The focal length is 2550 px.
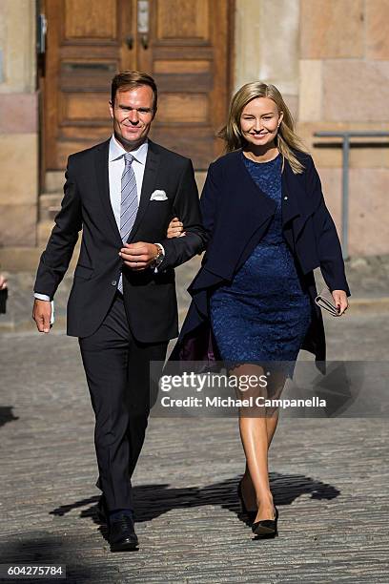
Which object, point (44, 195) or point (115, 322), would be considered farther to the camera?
point (44, 195)

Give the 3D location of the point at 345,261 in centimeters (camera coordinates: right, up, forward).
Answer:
(136, 27, 2296)

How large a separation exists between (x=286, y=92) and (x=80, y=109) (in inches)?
79.2

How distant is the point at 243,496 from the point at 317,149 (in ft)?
41.2

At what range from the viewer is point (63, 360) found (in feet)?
56.8

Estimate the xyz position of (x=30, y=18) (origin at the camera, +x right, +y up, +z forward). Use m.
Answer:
(-1.45, 2.41, 22.56)

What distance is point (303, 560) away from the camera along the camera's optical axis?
9723 millimetres

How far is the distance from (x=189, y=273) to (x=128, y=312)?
11726 millimetres

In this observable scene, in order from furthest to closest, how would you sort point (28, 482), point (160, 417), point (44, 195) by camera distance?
point (44, 195)
point (160, 417)
point (28, 482)

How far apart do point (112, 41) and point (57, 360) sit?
704 cm

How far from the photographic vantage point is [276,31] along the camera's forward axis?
23.0 metres

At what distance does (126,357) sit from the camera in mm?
10140

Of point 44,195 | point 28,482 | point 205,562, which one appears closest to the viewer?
point 205,562

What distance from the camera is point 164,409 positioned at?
530 inches

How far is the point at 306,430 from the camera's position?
13979mm

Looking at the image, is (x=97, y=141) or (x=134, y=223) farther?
(x=97, y=141)

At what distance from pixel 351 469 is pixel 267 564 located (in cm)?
274

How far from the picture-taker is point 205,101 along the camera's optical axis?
23.9 m

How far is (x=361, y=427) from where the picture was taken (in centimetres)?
1406

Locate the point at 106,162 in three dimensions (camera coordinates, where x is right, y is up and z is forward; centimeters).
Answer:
(-35, 51, 1006)

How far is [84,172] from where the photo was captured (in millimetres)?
10049

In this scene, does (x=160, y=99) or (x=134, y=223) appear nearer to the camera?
(x=134, y=223)

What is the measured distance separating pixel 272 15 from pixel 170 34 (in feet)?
4.12
